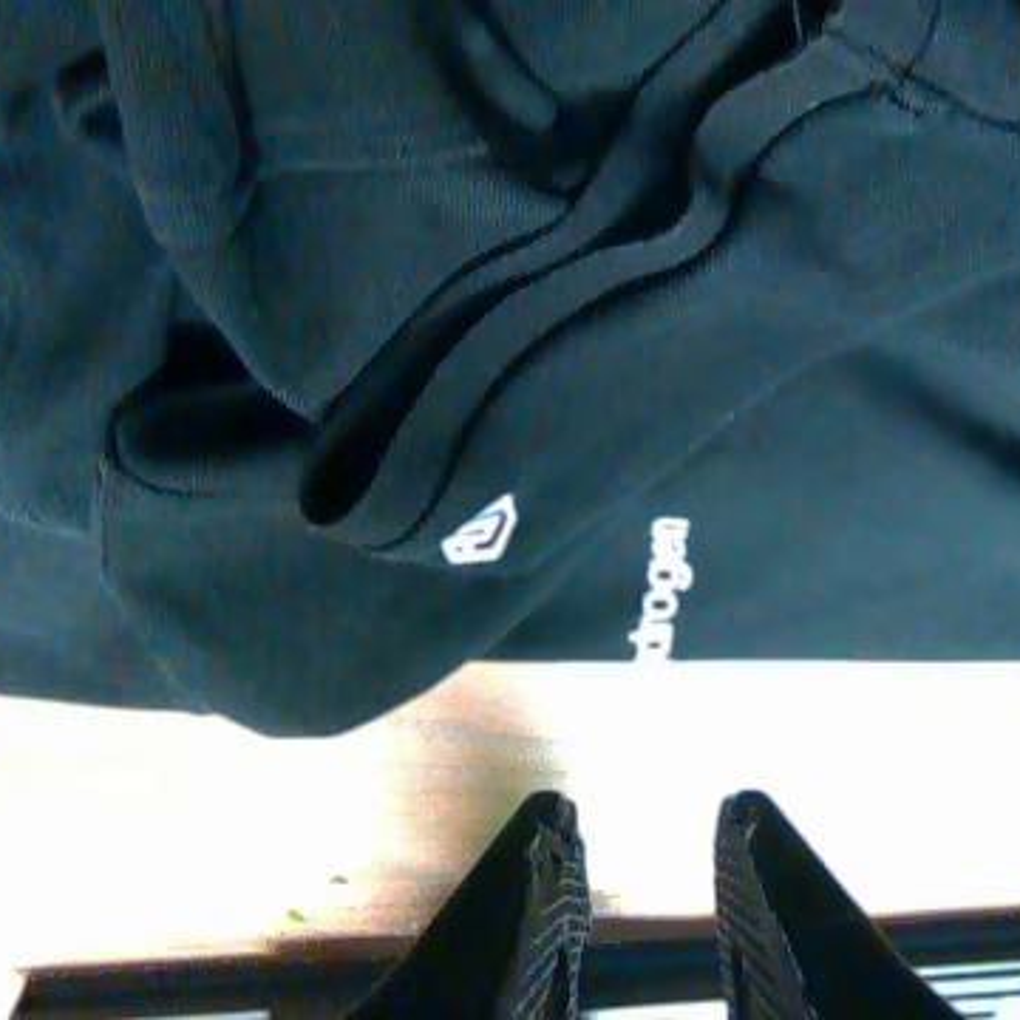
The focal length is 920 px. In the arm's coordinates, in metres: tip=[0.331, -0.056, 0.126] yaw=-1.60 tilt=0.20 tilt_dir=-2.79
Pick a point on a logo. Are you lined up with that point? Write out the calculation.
Logo: at (477, 542)
Spot straight below the gripper: (606, 365)
Error right in the picture ≈ -0.028 m
Error up in the picture ≈ -0.039 m
Picture right, in the arm's axes = (cos(yaw), sin(yaw)) = (cos(-1.60), sin(-1.60)) = (-0.029, -1.000)
Picture up, in the arm's axes = (-sin(yaw), cos(yaw)) = (1.000, -0.029)
Move = error right × picture right + error up × picture up = -0.028 × (-0.029, -1.000) + (-0.039) × (1.000, -0.029) = (-0.038, 0.029) m
Target = tip + move = (0.331, -0.056) + (-0.038, 0.029) = (0.293, -0.027) m
Length of the move = √((-0.038)² + 0.029²) = 0.048 m
Lined up (within 0.02 m)? 0.048 ≥ 0.02, so no
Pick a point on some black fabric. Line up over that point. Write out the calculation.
Black fabric: at (930, 330)
Spot straight below the gripper: (606, 365)
Error right in the picture ≈ 0.069 m
Error up in the picture ≈ -0.002 m
Picture right, in the arm's axes = (cos(yaw), sin(yaw)) = (cos(-1.60), sin(-1.60)) = (-0.029, -1.000)
Picture up, in the arm's axes = (-sin(yaw), cos(yaw)) = (1.000, -0.029)
Move = error right × picture right + error up × picture up = 0.069 × (-0.029, -1.000) + (-0.002) × (1.000, -0.029) = (-0.004, -0.069) m
Target = tip + move = (0.331, -0.056) + (-0.004, -0.069) = (0.327, -0.125) m
Length of the move = √((-0.004)² + (-0.069)²) = 0.069 m
Lined up to begin with (within 0.02 m)? 0.069 ≥ 0.02, so no
